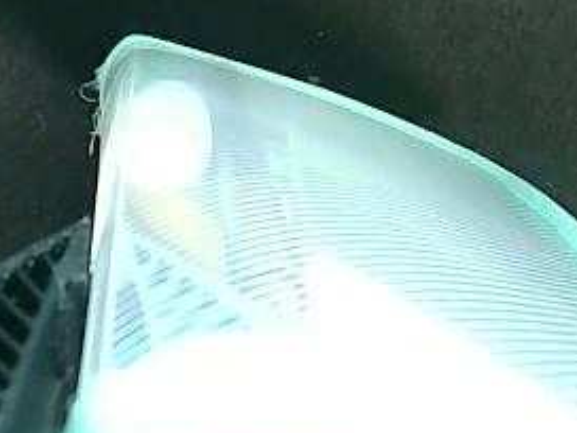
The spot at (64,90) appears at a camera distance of 20 cm.
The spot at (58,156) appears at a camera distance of 20 cm.
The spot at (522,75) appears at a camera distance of 22 cm.
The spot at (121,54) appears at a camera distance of 20 cm.
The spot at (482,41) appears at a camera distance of 21 cm.
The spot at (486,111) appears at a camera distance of 22 cm.
